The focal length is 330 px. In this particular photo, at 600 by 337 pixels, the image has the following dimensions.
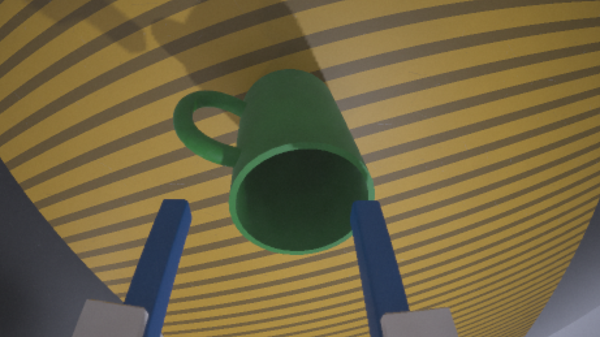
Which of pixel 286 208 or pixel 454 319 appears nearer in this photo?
pixel 286 208

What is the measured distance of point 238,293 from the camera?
0.34 m

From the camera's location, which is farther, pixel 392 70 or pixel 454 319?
pixel 454 319

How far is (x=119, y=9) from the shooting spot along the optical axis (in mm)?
168

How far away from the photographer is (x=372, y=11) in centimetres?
18.8

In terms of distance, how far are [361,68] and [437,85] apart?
62 mm

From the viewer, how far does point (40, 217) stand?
124.7 centimetres

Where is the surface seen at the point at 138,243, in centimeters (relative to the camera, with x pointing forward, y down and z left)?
(28.3, 7.3, 15.6)

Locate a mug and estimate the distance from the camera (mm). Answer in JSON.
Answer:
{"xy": [286, 184], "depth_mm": 207}

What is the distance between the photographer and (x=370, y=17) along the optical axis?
0.19 m

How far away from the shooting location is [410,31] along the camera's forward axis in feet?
0.65

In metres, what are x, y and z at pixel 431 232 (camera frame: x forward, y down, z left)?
(0.311, 0.065, -0.134)

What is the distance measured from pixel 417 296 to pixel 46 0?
483 mm

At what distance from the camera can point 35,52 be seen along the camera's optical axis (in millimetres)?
171

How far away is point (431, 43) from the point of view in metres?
0.20

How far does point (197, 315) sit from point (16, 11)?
371 millimetres

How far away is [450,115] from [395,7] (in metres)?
0.10
